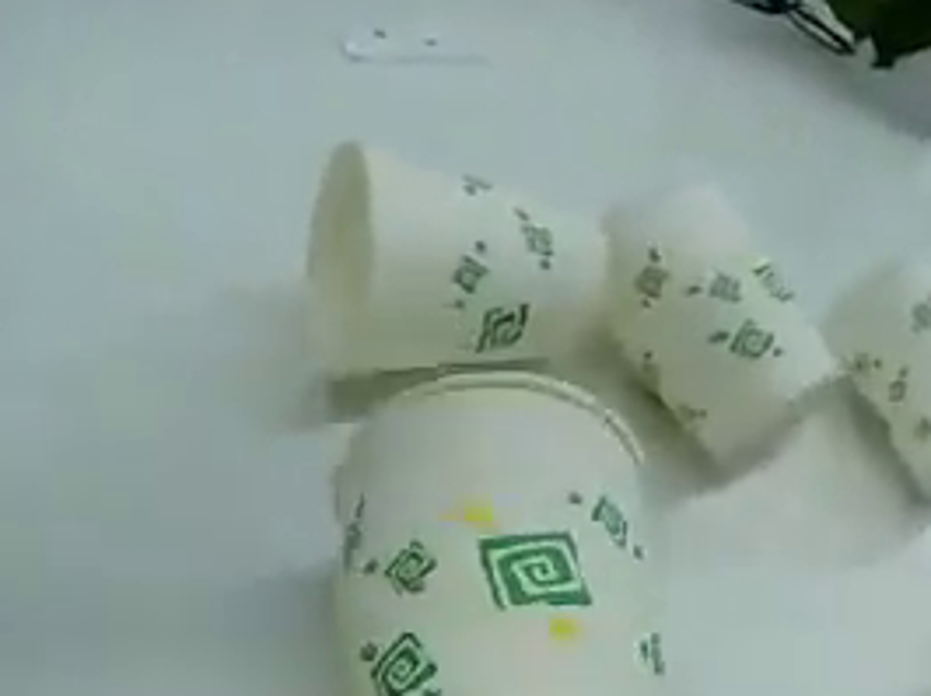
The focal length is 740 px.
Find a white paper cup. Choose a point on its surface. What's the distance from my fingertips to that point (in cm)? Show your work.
Where the fingertips would meet: at (496, 694), depth ≈ 12.4 cm
White paper cup: at (498, 575), depth ≈ 11.1 cm
Ahead = object depth − fingertip depth = 11.1 − 12.4 = -1.3 cm
Right of the fingertips ≈ 0.1 cm
Down from the fingertips ≈ -2.5 cm
Total distance = √(ahead² + right² + down²) = √((-1.3)² + 0.1² + (-2.5)²) = 2.8 cm
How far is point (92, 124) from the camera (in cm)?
30.3
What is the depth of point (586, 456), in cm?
13.3
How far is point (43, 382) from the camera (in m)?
0.201
